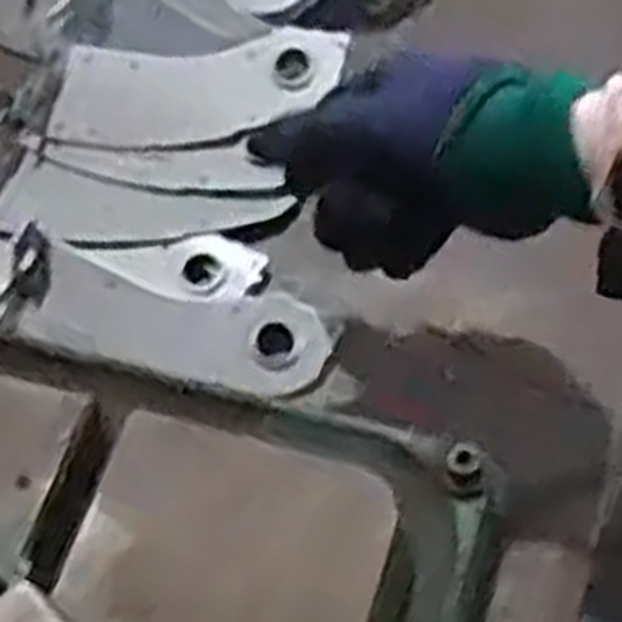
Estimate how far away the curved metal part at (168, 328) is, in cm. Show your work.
Endpoints: (30, 296), (329, 363)
Actual size ~ 16.8 cm
Size in the image = sqrt((329 - 30)**2 + (363 - 296)**2) = 306 px
Focal length ~ 1290 px
Depth = focal length * actual size / size in the image = 1290 * 16.8 / 306 = 70.8 cm
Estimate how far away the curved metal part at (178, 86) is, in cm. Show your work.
Endpoints: (52, 104), (341, 76)
Actual size ~ 17.0 cm
Size in the image = sqrt((341 - 52)**2 + (104 - 76)**2) = 290 px
Depth = focal length * actual size / size in the image = 1290 * 17.0 / 290 = 75.6 cm
